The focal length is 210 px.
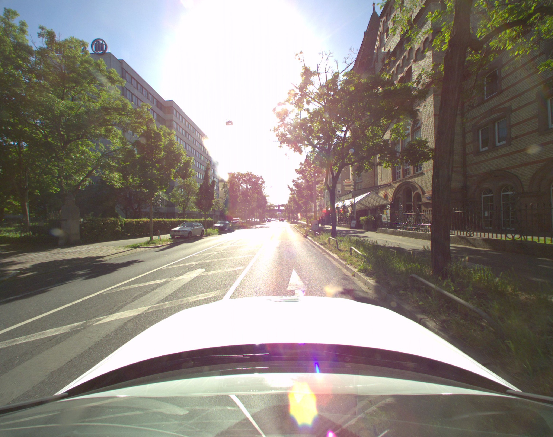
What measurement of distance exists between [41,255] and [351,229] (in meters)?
20.2

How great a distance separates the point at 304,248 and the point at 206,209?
16406 millimetres

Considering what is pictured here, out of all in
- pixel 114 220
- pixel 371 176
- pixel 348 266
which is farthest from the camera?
pixel 371 176

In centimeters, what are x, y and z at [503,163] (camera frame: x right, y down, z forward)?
(1293, -306, 1201)

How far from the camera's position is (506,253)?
20.2 feet

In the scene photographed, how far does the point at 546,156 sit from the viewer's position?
10053mm

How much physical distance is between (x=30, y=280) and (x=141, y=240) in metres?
10.4

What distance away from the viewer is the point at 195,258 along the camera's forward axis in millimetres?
8354

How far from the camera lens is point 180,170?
14793 millimetres

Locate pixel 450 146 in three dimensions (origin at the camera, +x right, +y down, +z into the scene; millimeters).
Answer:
(3165, -1304, 3839)

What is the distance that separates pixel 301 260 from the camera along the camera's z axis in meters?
7.63

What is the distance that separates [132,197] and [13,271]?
33.9 meters

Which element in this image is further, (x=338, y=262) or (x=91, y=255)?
(x=91, y=255)

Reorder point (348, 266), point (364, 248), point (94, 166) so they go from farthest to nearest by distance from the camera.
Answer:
point (94, 166)
point (364, 248)
point (348, 266)

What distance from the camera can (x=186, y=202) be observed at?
42540mm

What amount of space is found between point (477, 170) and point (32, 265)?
77.2ft

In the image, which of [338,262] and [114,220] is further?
[114,220]

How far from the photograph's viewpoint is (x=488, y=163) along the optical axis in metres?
12.9

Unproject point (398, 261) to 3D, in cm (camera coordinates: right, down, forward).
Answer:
(280, 104, 491)

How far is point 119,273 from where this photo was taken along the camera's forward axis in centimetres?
632

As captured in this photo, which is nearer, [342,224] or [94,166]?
[94,166]

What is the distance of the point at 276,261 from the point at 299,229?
18089 mm

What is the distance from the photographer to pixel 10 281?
6091 mm
